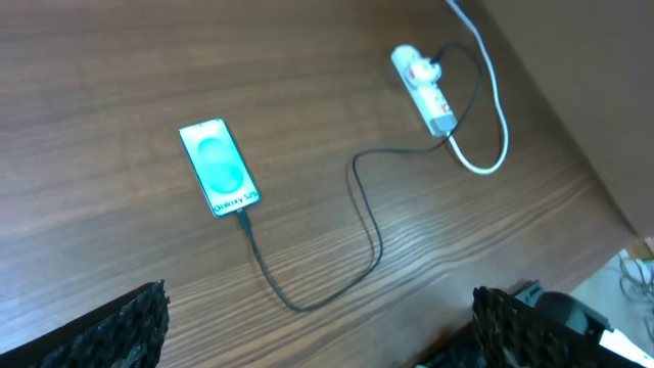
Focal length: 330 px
Estimate the extra distance from the camera to the spot at pixel <625, 291> compared with the spot at pixel <257, 292>. I need it in inches. Leave out the unit. Answer: 43.5
i need the depth for the spot at pixel <437, 141>
I need it in inches. Leave out the unit. Answer: 25.9
Could you estimate how far the spot at pixel <29, 151> is from the camera (inches)? Leave out the unit. Answer: 16.2
Where along the depth axis is the spot at pixel <158, 81>, counting from the camera (inches)? Leave out the unit. Answer: 19.9
Estimate the camera's range to the spot at pixel <112, 207>. I need it in inches. Leave out the unit. Answer: 16.6
Find the real distance, not the image one, between the spot at pixel <112, 207> and the spot at pixel <257, 292>. I need it in inches. Leave out the unit. Answer: 8.5
